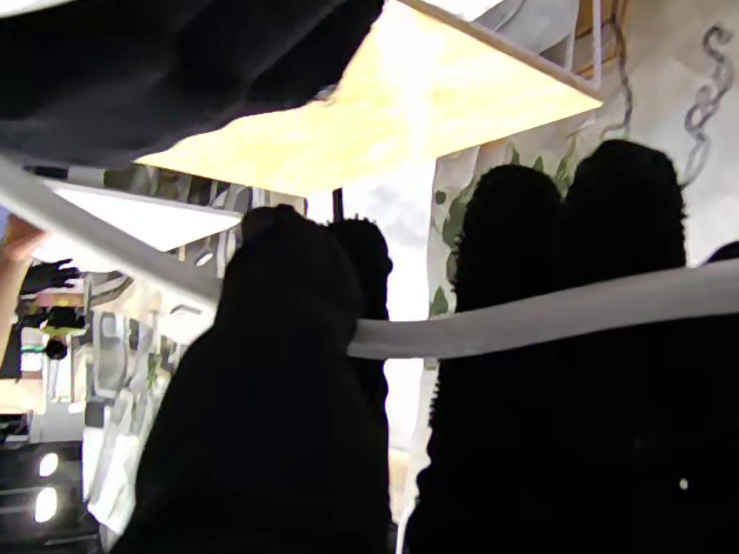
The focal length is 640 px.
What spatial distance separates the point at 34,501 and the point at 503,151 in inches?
253.18

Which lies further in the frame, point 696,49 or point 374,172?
point 696,49

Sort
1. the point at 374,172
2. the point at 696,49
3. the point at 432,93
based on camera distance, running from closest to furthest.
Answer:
the point at 432,93
the point at 374,172
the point at 696,49

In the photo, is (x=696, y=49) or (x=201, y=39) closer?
(x=201, y=39)

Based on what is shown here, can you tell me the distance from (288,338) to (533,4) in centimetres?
92.7

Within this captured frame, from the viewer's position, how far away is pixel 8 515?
19.768ft

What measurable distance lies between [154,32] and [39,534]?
698.9cm

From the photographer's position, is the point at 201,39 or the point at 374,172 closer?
the point at 201,39

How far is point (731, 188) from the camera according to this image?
0.57 meters

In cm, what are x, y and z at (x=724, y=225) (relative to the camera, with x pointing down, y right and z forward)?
(-5.0, 34.1, 57.4)

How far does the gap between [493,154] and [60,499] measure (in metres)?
6.39

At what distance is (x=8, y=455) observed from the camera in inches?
238.50

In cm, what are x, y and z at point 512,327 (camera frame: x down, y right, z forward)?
(0.8, 2.2, 9.4)

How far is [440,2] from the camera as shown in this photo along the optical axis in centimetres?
63.7

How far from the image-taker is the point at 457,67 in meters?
0.36

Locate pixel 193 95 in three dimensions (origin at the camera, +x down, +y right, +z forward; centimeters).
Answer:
(-3.8, -3.6, 14.4)

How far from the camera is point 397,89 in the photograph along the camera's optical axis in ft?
1.30

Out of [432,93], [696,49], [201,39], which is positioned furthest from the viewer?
[696,49]

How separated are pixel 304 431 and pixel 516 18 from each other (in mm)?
953

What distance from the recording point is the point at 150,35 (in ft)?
0.43

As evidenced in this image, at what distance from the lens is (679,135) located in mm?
639

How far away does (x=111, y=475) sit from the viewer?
9.180 ft

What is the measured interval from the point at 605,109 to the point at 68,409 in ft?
19.54
